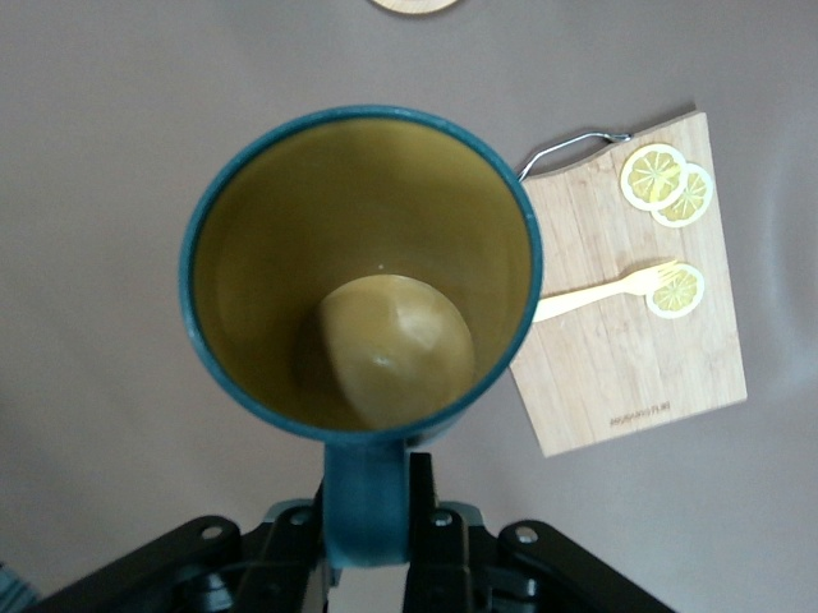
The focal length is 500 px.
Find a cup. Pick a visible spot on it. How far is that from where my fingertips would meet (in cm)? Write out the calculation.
Where the fingertips would meet: at (381, 499), depth ~ 16.4 cm
Cup: at (348, 194), depth ~ 14.1 cm
Forward = object depth - fingertip depth = 14.1 - 16.4 = -2.3 cm
Right of the fingertips ~ -0.8 cm
Down from the fingertips ~ -9.6 cm
Straight-line distance = sqrt(forward**2 + right**2 + down**2) = sqrt((-2.3)**2 + (-0.8)**2 + (-9.6)**2) = 9.9 cm
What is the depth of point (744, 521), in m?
0.661
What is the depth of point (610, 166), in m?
0.453
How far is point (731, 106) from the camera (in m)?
0.443
